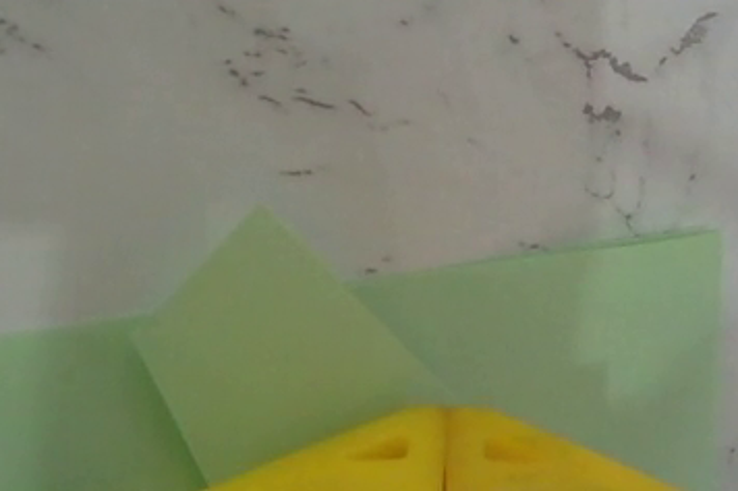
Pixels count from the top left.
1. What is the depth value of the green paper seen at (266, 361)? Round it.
Depth: 3 inches.
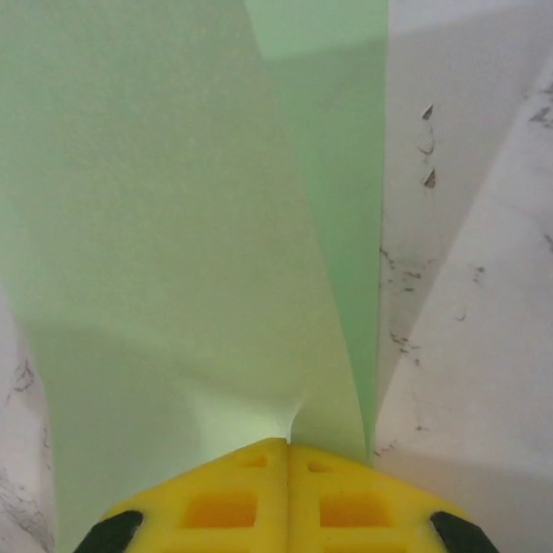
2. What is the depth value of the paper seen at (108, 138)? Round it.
Depth: 4 inches.
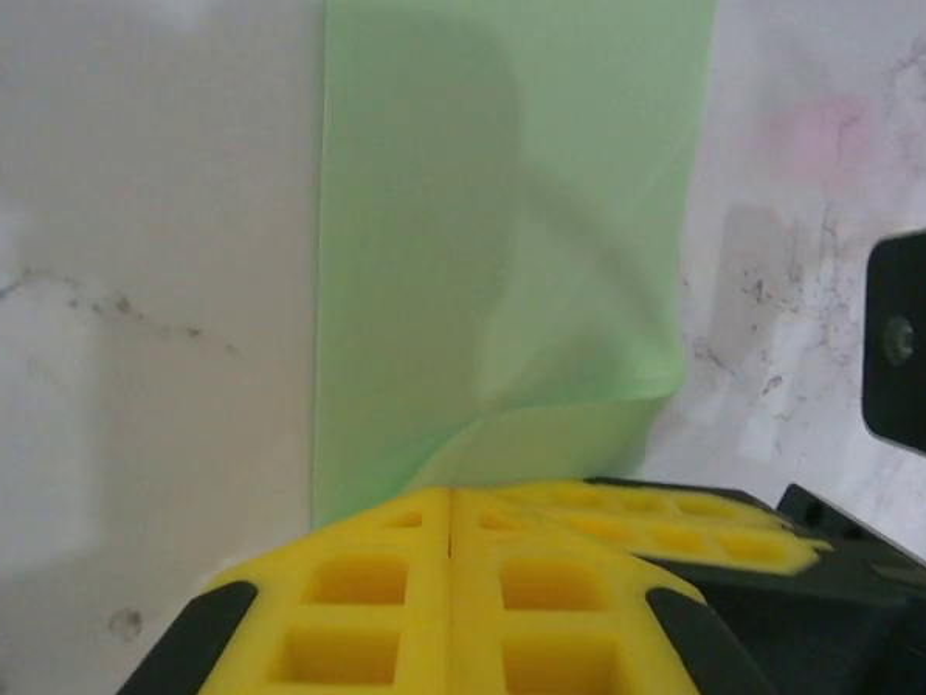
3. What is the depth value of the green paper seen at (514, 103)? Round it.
Depth: 4 inches.
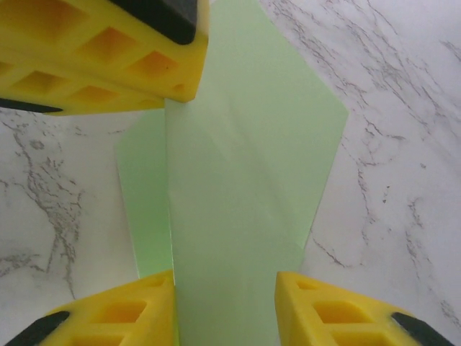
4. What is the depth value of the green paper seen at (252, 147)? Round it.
Depth: 6 inches.
